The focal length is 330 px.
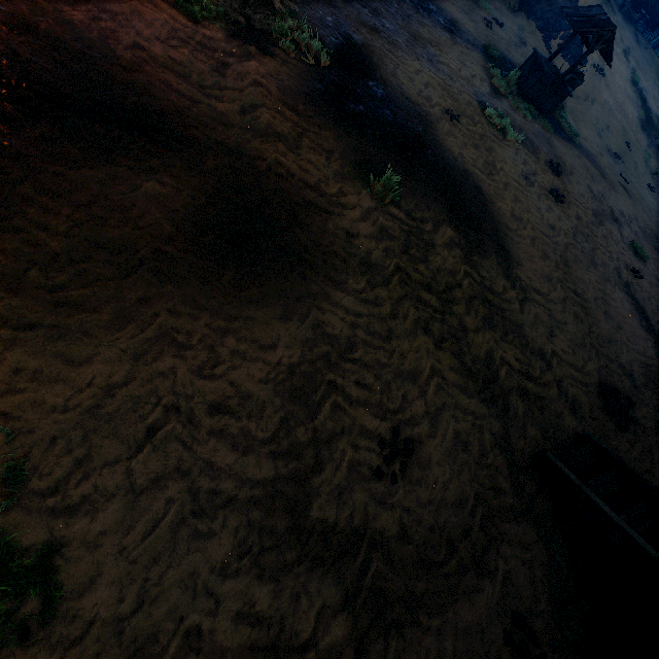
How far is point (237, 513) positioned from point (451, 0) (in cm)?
1613

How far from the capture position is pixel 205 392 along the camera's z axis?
8.60 feet

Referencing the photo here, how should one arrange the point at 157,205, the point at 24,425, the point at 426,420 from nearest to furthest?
the point at 24,425 → the point at 157,205 → the point at 426,420

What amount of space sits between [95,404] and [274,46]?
5.51 metres

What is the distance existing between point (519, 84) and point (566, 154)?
9.90ft

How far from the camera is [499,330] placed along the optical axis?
4.89 m

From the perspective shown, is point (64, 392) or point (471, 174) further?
point (471, 174)

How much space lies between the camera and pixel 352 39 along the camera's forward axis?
20.7 ft

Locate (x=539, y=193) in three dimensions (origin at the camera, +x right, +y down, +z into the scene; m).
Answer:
(5.01, -3.26, 7.88)

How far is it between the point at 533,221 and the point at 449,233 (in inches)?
122

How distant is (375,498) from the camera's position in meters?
2.94

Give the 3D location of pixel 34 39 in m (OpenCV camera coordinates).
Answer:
(-2.86, -2.81, 3.19)

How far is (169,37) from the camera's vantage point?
4.09 m

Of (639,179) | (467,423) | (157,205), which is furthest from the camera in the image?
(639,179)

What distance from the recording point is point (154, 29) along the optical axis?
4020 mm

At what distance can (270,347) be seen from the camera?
3.04 metres

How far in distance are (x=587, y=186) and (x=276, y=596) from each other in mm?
12777

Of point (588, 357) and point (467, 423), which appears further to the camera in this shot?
point (588, 357)

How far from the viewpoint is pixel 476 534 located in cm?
327

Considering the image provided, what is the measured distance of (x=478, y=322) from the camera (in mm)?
4688

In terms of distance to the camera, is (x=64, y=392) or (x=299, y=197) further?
(x=299, y=197)

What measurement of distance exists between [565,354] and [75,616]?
661 centimetres

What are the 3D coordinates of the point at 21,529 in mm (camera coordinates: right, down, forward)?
(-1787, 1160, 1909)
